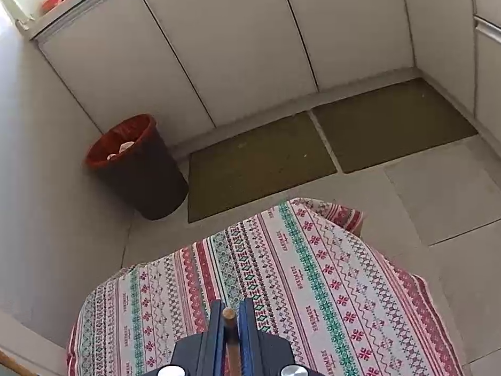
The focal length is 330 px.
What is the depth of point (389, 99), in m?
1.048
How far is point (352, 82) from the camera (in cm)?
106.7
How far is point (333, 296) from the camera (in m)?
0.446
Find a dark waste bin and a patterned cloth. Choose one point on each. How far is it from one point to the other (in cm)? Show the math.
Dark waste bin: pixel (145, 174), depth ≈ 99.7 cm
Patterned cloth: pixel (358, 319), depth ≈ 40.9 cm
Difference in the image plane ≈ 53.0 cm
Depth difference = 99.7 − 40.9 = 58.8 cm
Distance = √(difference in the image plane² + depth difference²) = √(53.0² + 58.8²) = 79.2 cm
